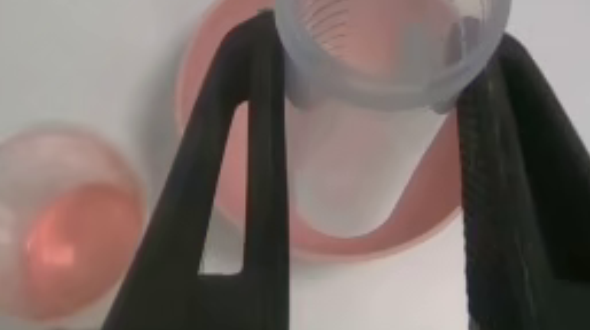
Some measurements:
What distance separates the point at (542, 65) from the camera, in inches? Just the number.
17.0
Is the point at (586, 257) farther from the camera than the point at (129, 1)?
No
The point at (164, 127) — depth, in inches? Just the number.
16.1
